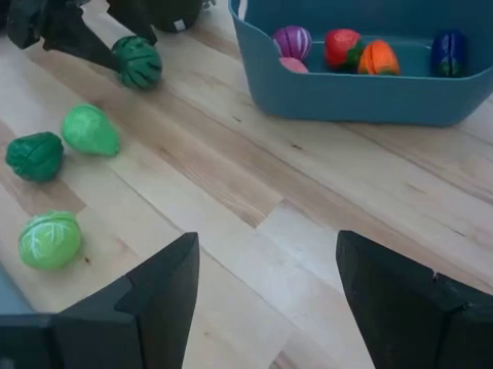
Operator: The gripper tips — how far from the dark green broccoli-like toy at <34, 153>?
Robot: 12.1 in
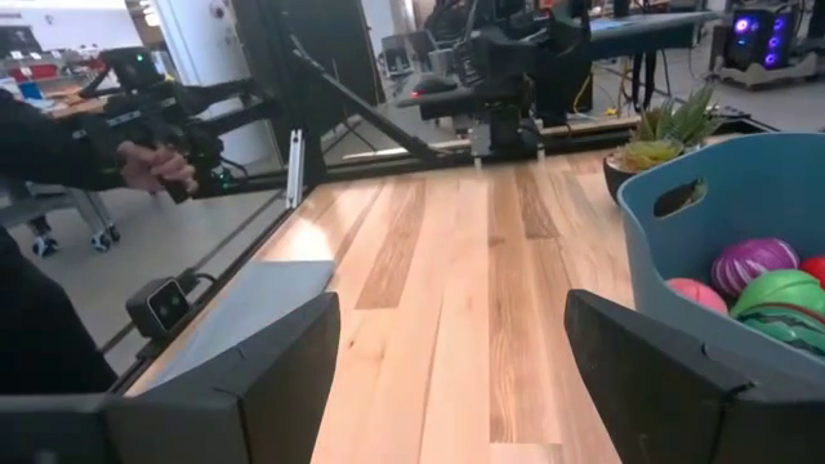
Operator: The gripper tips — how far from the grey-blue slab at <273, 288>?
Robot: 15.2 in
